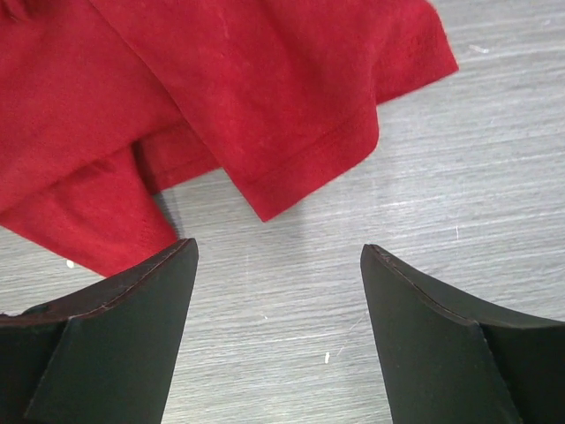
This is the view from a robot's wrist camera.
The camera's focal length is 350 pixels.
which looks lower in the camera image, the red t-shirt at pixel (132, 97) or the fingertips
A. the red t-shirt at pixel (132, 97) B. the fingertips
B
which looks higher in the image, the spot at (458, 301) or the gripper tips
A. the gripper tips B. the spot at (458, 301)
A
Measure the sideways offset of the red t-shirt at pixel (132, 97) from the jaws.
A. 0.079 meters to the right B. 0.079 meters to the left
B
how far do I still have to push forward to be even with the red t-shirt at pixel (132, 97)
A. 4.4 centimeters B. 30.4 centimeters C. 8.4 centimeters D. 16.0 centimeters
C
